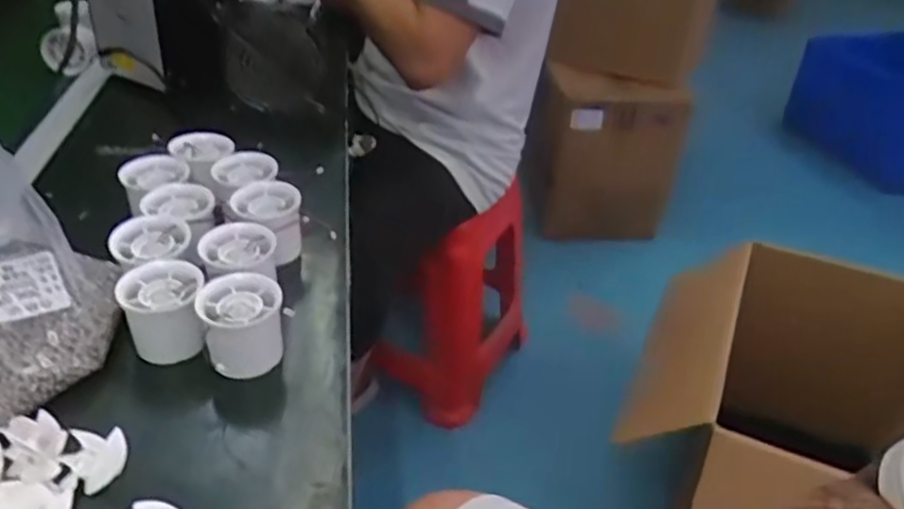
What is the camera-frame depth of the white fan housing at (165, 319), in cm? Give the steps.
Edge pixels: (159, 260), (159, 365)
True size across the line of sight ≈ 7.5 cm
Apparent size = 365 - 260 = 105 px
Focal length ≈ 690 px
Distance = focal length * true size / apparent size = 690 * 7.5 / 105 = 49.3 cm
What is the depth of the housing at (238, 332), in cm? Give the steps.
Edge pixels: (238, 272), (238, 379)
True size across the line of sight ≈ 7.6 cm
Apparent size = 379 - 272 = 107 px
Distance = focal length * true size / apparent size = 690 * 7.6 / 107 = 49.0 cm
